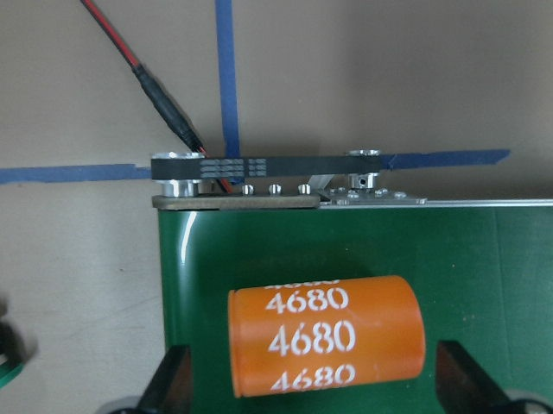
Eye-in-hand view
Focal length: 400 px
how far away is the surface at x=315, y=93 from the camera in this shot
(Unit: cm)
approx. 25.8 centimeters
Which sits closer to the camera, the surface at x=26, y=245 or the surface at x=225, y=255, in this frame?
the surface at x=225, y=255
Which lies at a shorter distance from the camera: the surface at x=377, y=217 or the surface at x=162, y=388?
the surface at x=162, y=388
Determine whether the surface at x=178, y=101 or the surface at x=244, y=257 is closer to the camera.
the surface at x=244, y=257
